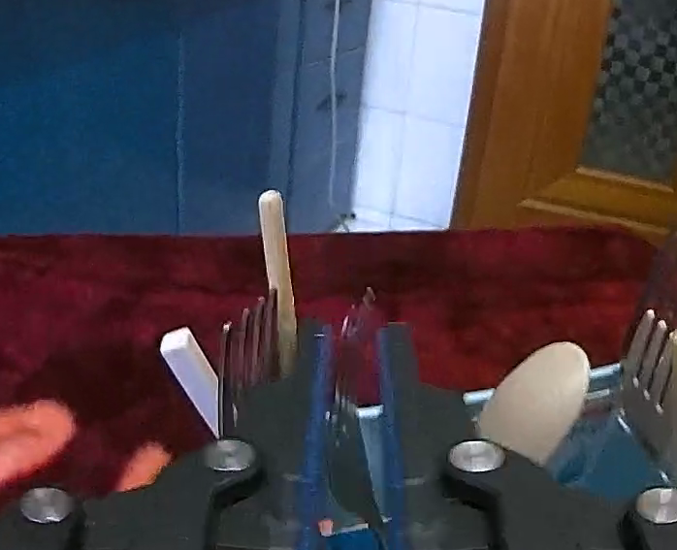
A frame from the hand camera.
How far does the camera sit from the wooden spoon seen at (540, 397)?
It's roughly 142 mm from the lens.

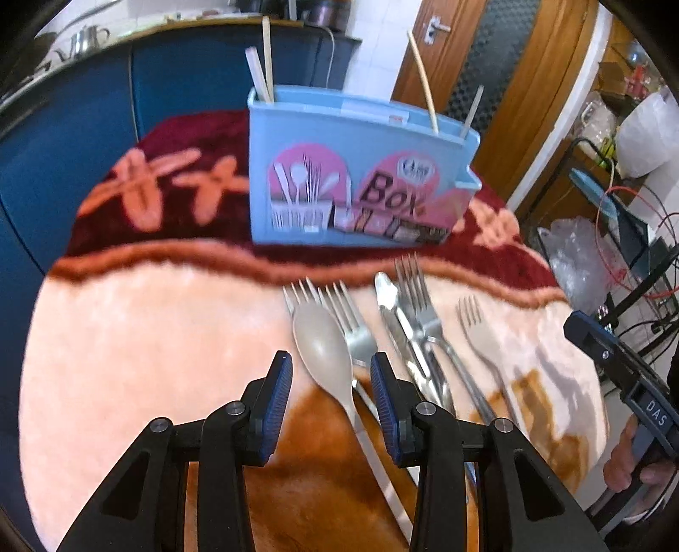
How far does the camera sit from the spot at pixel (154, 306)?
It's roughly 145 mm from the lens.

